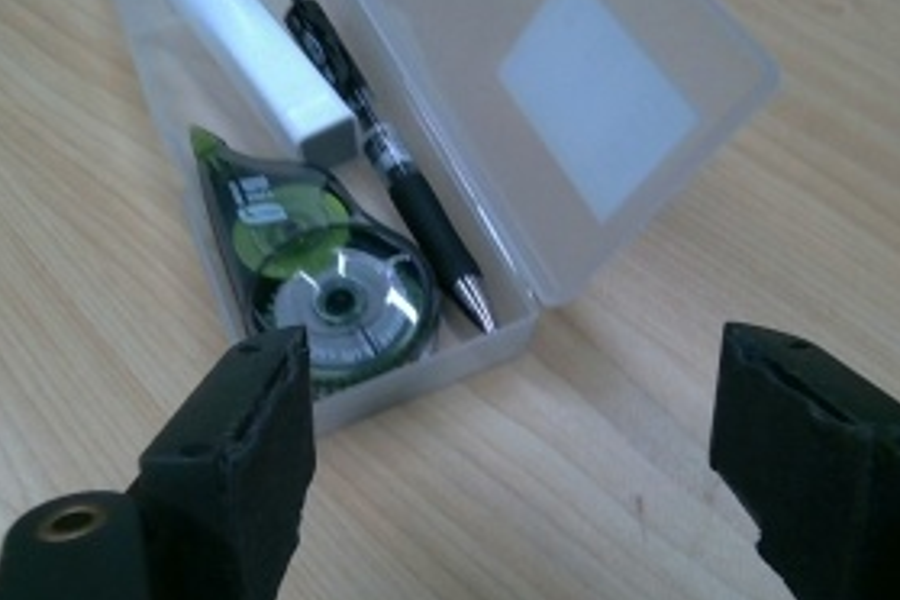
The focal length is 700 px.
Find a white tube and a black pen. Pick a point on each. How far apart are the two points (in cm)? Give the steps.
White tube: at (243, 43), depth ~ 20.9 cm
Black pen: at (395, 179), depth ~ 20.1 cm
Difference across the image ~ 6.3 cm
Depth difference = 20.9 - 20.1 = 0.8 cm
Distance = sqrt(difference across the image**2 + depth difference**2) = sqrt(6.3**2 + 0.8**2) = 6.4 cm
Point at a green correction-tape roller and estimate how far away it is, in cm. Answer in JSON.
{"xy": [324, 269], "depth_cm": 18.0}
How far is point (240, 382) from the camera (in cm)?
8.3
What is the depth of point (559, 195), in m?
0.211
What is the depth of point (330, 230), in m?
0.186
